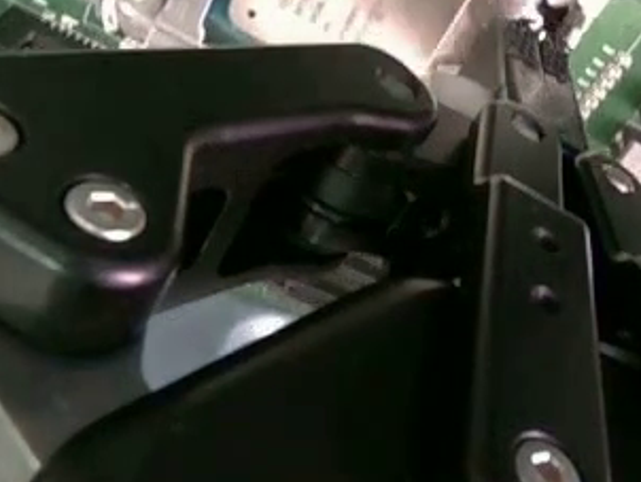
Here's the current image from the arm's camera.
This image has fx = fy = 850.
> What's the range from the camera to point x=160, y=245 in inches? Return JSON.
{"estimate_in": 3.0}
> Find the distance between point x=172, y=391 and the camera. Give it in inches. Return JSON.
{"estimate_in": 2.8}
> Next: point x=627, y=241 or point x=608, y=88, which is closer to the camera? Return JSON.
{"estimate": "point x=627, y=241"}
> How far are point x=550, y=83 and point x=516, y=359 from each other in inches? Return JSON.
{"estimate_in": 3.3}
